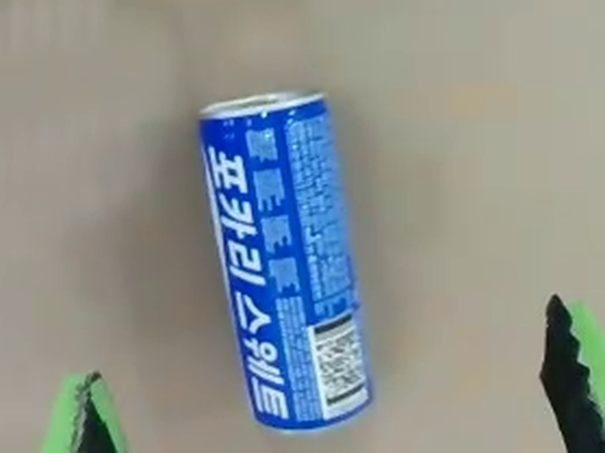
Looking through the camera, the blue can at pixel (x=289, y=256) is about two hundred ninety-one millimetres away.
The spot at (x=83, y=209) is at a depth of three hundred twenty-nine millimetres.
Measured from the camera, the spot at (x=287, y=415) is three hundred seven millimetres away.
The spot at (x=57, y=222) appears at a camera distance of three hundred twenty-nine millimetres.
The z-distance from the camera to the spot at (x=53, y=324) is three hundred thirty-nine millimetres.
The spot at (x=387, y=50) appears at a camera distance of three hundred thirty millimetres.
